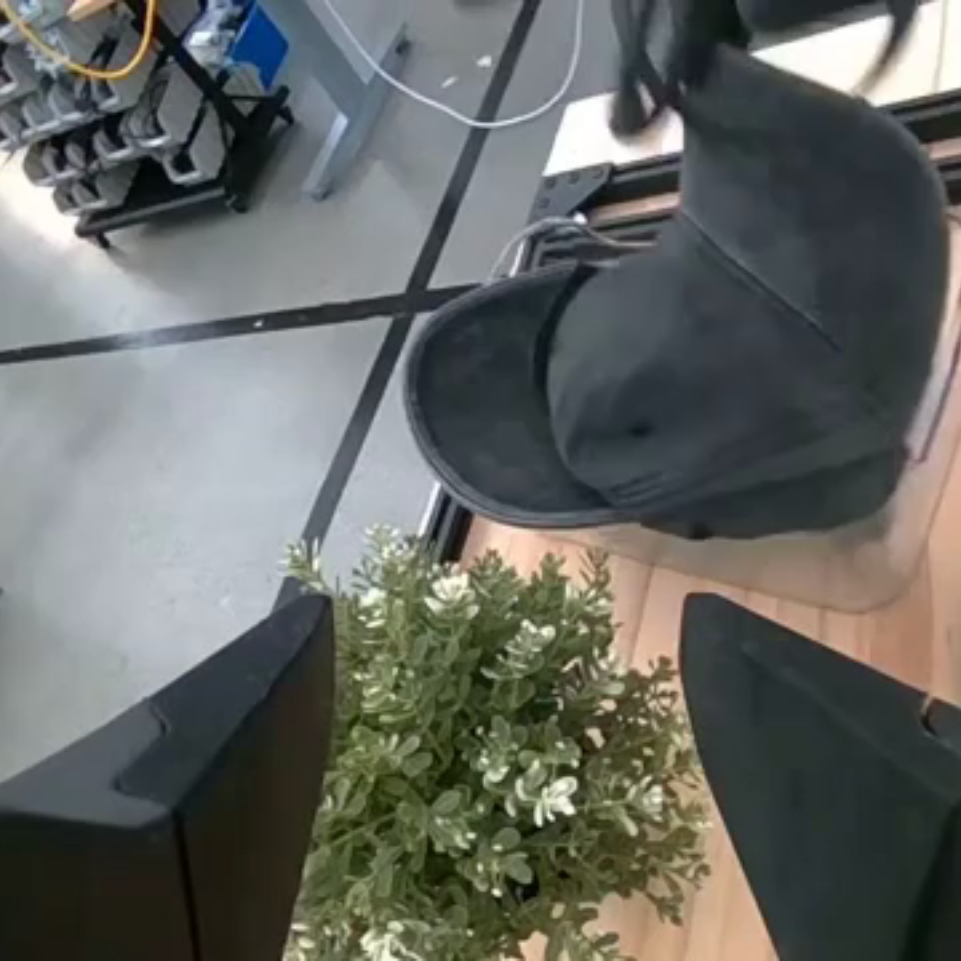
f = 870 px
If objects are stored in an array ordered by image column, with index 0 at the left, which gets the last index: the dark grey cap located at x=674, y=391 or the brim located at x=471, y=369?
the dark grey cap

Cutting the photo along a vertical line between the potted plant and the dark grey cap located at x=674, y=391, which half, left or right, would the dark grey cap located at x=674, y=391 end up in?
right

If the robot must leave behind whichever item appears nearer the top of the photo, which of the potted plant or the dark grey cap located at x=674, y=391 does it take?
the potted plant

